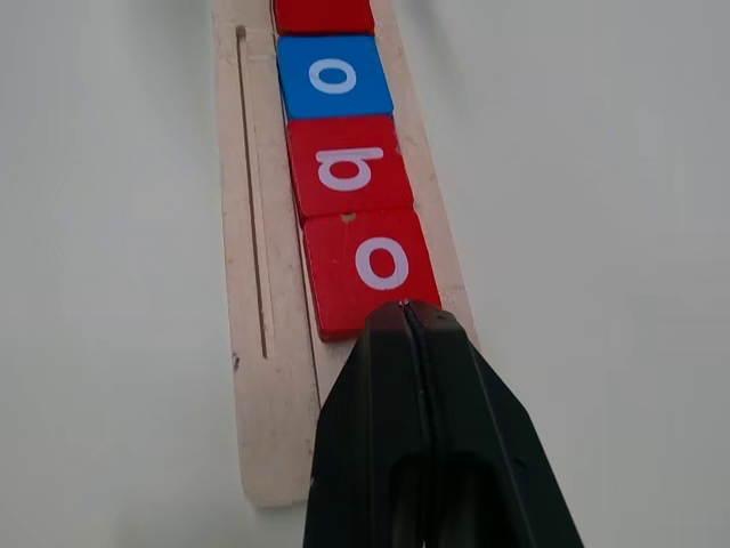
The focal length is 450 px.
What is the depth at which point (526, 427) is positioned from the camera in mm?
64

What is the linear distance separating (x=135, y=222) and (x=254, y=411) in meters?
0.06

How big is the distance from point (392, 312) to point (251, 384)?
1.50 inches

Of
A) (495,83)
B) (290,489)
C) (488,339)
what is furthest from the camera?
(495,83)

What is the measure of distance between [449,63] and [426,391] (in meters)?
0.13

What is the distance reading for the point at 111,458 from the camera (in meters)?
0.10

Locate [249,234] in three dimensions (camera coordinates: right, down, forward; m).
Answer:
(-0.028, -0.010, 0.117)

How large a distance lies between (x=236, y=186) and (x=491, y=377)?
84 millimetres

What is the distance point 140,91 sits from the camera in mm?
135

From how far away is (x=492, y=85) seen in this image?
6.25 inches

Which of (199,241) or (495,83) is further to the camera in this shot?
(495,83)

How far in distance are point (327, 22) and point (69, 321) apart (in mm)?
112

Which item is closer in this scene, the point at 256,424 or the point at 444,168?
the point at 256,424

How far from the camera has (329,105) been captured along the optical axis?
12.8cm

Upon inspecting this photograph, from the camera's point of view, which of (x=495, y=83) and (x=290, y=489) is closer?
(x=290, y=489)

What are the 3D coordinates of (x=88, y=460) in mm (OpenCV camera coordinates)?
(-60, 42, 99)

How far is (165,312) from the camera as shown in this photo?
113 millimetres

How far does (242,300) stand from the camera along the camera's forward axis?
0.364 feet

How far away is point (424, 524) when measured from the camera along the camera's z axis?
0.199 feet

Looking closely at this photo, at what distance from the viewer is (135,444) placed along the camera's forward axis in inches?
4.00

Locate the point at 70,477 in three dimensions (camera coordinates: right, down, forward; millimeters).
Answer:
(-63, 45, 98)

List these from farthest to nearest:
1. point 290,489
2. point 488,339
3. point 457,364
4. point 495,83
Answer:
point 495,83 → point 488,339 → point 290,489 → point 457,364

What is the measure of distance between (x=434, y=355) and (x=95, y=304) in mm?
87
